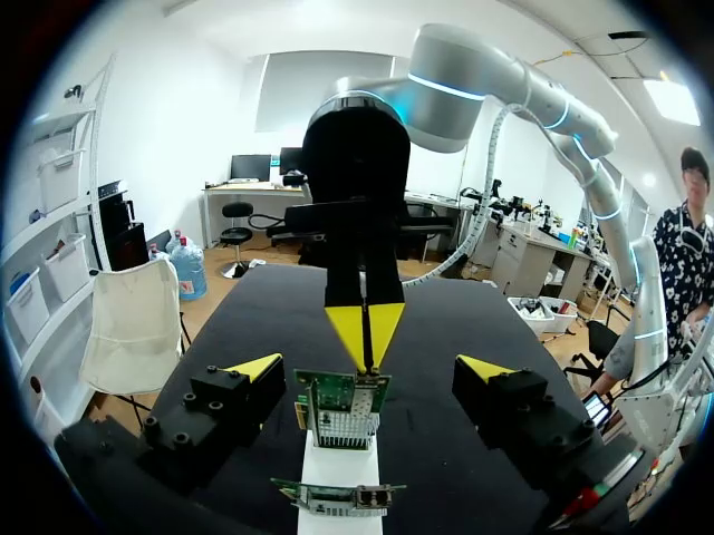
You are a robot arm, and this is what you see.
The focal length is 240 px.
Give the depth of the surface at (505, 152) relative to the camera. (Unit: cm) roughly 237.9 centimeters
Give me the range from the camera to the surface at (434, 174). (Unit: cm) roughly 265.5 centimeters
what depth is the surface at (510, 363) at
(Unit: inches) roughly 13.8 inches
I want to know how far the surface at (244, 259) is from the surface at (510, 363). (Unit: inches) roughly 98.2 inches
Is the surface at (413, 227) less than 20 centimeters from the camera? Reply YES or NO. YES
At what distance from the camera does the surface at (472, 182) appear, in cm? roughly 268.0 centimeters
